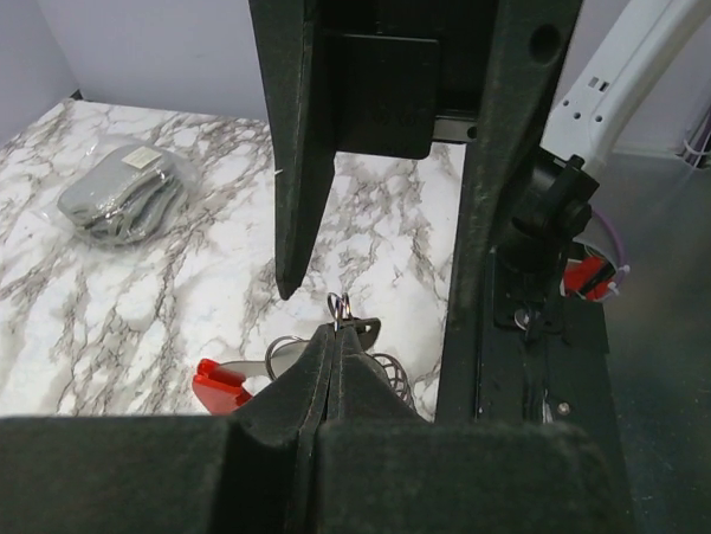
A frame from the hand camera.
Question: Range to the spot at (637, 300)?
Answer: 50.1 cm

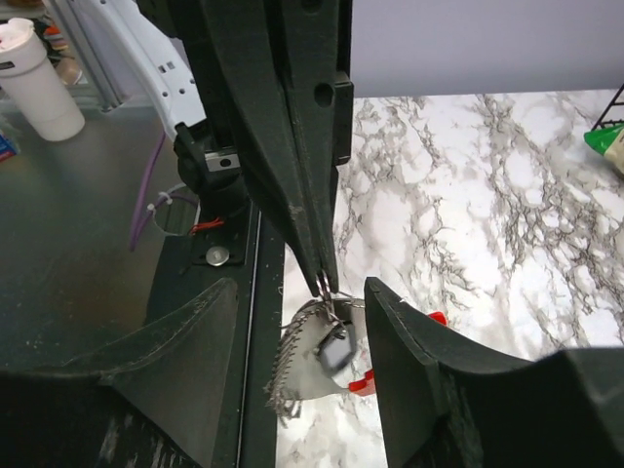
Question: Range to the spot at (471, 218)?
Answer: 52.1 cm

